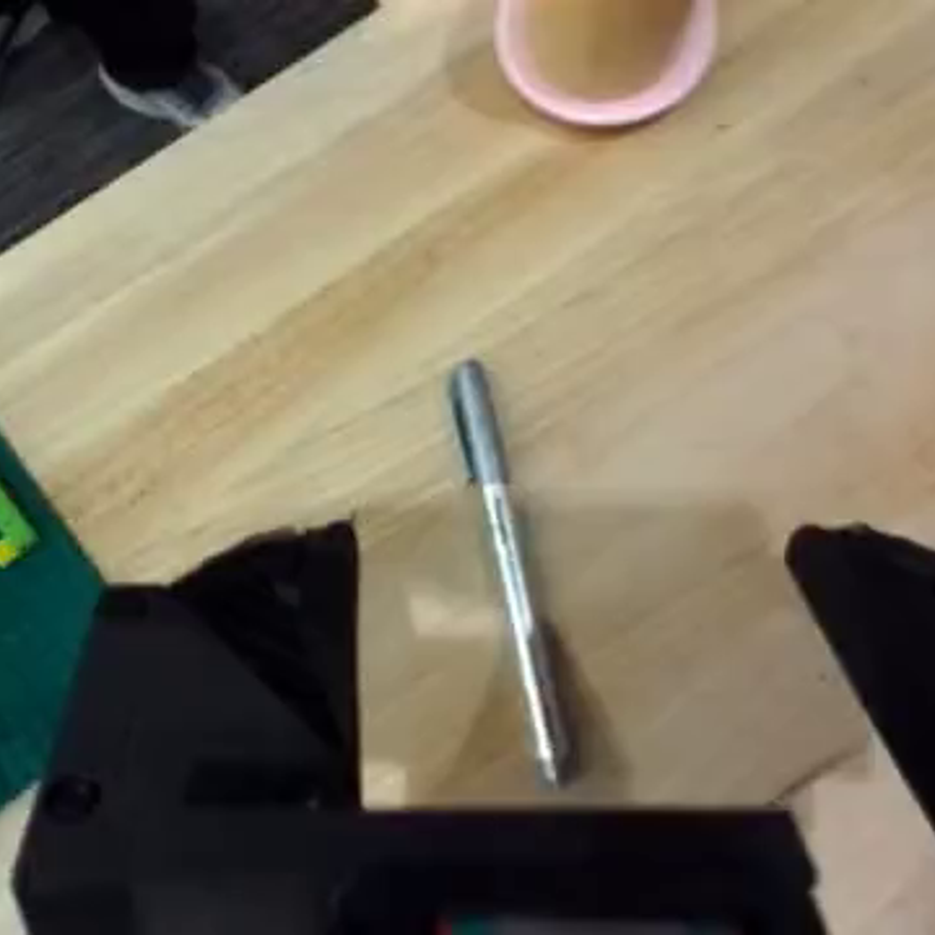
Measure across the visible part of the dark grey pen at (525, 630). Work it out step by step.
True size ≈ 14.1 cm
Endpoints: (463, 365), (561, 782)
Size in the image = √((561 - 463)² + (782 - 365)²) = 428 px
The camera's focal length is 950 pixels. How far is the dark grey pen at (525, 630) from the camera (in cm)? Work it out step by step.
Depth = focal length × true size / size in the image = 950 × 14.1 / 428 = 31.3 cm
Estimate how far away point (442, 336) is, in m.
0.343
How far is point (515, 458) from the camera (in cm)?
32.9
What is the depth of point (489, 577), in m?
0.320
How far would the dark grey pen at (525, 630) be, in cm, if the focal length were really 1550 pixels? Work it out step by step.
Depth = focal length × true size / size in the image = 1550 × 14.1 / 428 = 51.1 cm
